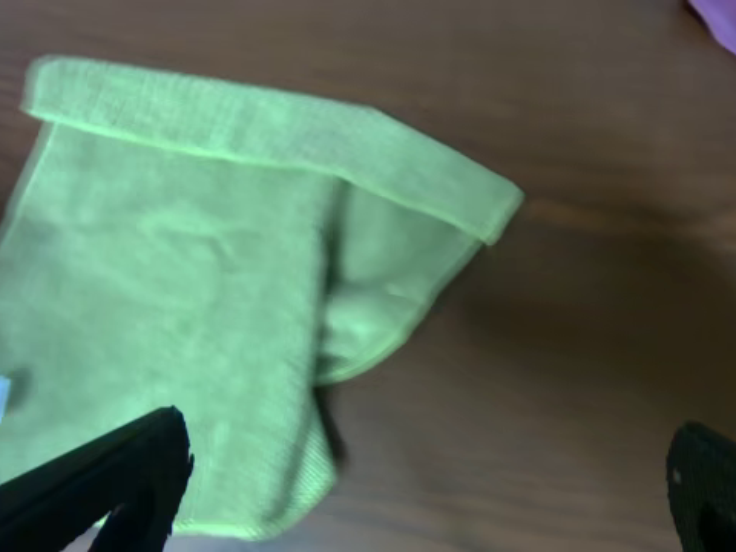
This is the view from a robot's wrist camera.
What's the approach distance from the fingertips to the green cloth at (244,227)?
19.7 centimeters
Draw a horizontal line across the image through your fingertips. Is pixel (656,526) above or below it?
Below
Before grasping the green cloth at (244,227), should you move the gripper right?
No
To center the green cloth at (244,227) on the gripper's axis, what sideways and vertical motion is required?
Left by 10.5 centimeters, down by 2.3 centimeters
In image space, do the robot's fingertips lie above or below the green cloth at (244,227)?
Below
